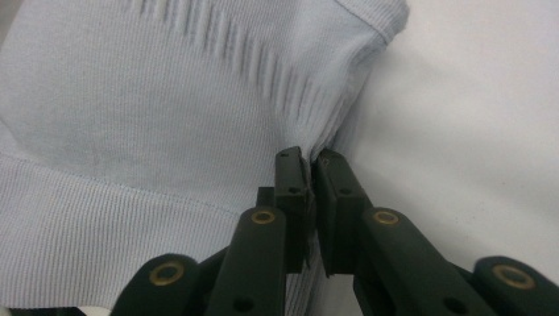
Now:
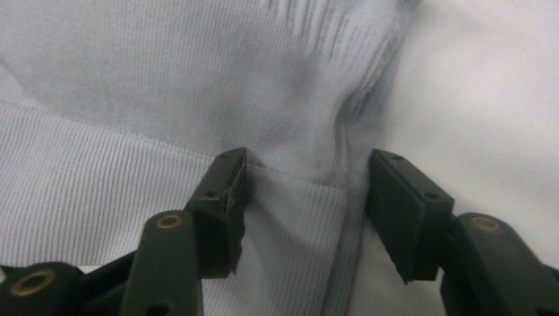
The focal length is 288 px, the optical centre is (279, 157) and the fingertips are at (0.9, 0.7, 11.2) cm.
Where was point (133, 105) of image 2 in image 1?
[118, 159]
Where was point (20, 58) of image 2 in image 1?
[16, 117]
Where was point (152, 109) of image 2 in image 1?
[135, 162]
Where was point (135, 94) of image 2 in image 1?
[120, 149]
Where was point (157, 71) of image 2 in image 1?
[141, 129]
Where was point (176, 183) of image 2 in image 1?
[157, 228]
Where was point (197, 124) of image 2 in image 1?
[178, 172]
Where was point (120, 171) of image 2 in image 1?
[105, 219]
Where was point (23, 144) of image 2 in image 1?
[17, 194]
